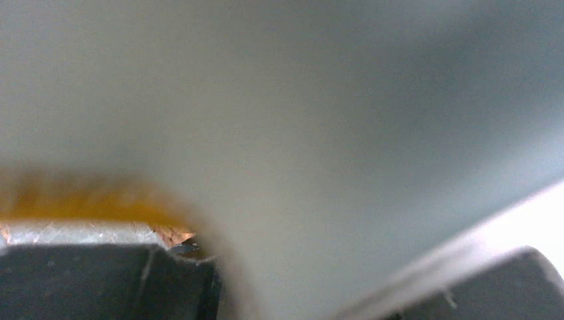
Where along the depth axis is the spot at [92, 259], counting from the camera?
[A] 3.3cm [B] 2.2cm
[A] 3.3cm

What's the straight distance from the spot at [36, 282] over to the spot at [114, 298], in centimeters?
0.9cm

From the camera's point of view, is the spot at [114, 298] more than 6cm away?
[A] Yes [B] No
[B] No

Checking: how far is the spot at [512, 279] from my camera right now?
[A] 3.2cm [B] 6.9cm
[A] 3.2cm

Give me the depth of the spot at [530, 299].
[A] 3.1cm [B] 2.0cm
[A] 3.1cm

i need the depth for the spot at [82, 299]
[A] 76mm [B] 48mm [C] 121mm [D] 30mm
[D] 30mm

